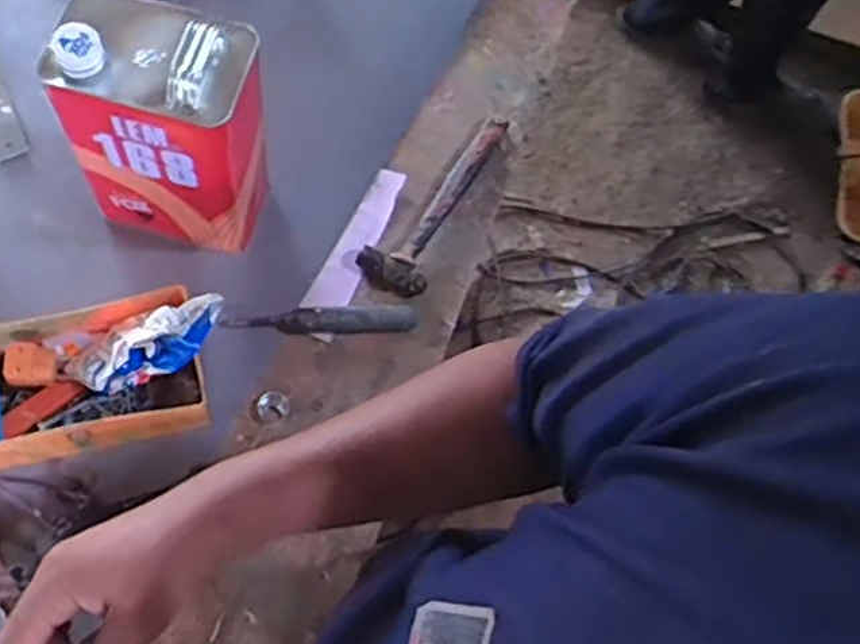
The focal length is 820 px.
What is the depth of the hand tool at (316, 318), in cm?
83.8
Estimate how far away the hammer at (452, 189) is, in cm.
89.2
